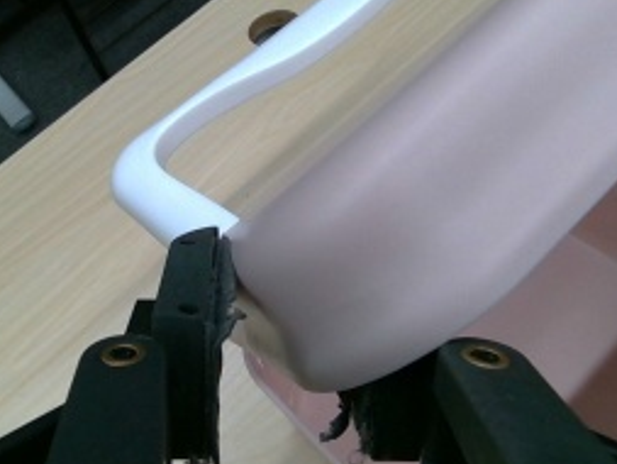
point (591, 162) camera range: 4 in
est. distance point (35, 462) to point (591, 162): 4 in
closer to viewer point (401, 257) vs point (593, 260): point (401, 257)
point (10, 267) camera range: 15 in
camera-to-point (340, 98) distance: 17 in
further back: point (35, 462) or point (23, 79): point (23, 79)
